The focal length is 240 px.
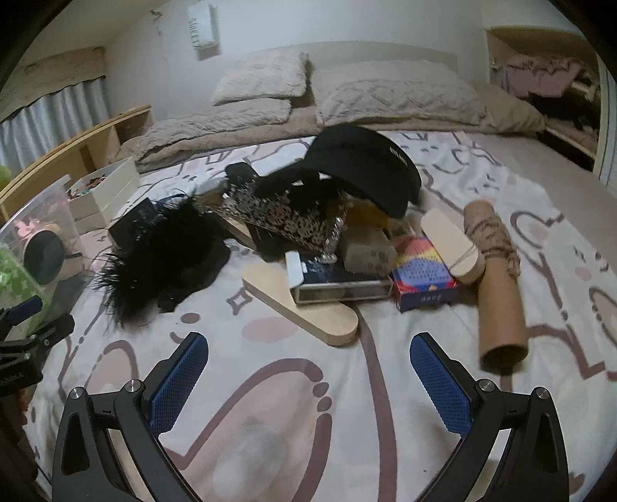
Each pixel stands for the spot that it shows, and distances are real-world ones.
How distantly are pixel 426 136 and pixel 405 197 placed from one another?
0.53 metres

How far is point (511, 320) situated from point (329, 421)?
14.9 centimetres

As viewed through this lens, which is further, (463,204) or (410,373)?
(463,204)

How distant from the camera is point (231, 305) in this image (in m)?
0.23

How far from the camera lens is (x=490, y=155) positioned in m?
0.43

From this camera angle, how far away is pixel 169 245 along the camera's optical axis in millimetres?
247

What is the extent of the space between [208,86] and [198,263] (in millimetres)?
1214

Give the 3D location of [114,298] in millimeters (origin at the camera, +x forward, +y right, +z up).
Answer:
(224, -249, -41)

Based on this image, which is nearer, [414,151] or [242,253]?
[242,253]

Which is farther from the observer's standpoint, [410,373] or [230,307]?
[230,307]

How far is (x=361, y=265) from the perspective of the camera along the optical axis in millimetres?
209

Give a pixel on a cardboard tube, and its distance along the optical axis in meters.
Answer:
[501, 301], 0.139 meters

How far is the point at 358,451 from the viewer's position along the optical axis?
117 mm

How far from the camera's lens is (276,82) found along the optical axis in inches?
28.54

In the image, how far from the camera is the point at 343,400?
148 millimetres

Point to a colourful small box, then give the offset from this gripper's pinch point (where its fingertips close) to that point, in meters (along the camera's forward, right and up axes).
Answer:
[424, 270], offset (0.074, 0.104, 0.032)

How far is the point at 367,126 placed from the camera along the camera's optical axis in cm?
68.4

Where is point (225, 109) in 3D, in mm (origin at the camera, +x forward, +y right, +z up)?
(734, -331, 604)

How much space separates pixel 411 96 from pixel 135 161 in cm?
109.7

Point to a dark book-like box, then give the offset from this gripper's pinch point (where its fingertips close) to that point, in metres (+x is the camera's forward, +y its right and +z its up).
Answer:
[339,286], offset (0.069, 0.023, 0.019)
